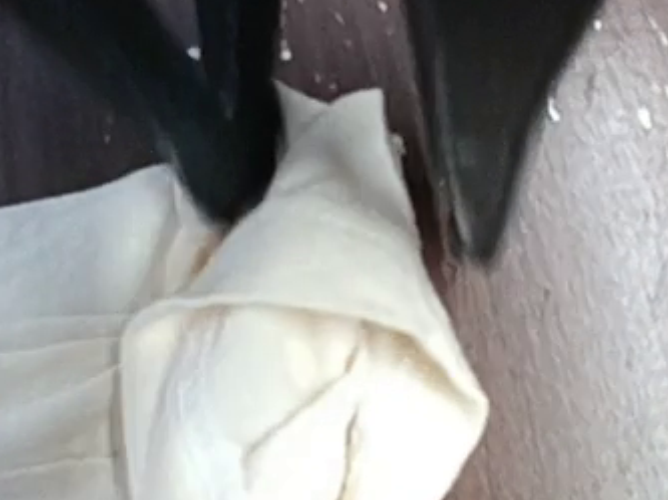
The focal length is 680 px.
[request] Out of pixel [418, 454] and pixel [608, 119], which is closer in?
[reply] pixel [418, 454]
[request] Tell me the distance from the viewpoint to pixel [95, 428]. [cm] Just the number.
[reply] 10.8
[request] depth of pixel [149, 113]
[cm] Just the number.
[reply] 8.8
